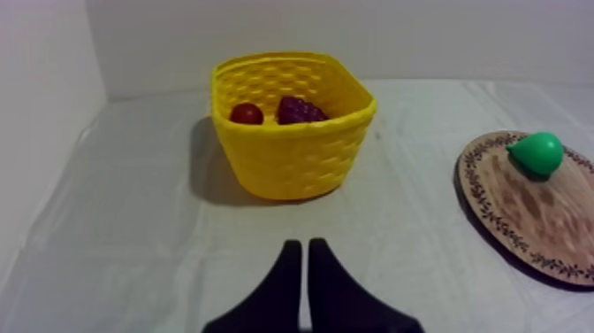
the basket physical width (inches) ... 6.5
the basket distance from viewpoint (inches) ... 13.6
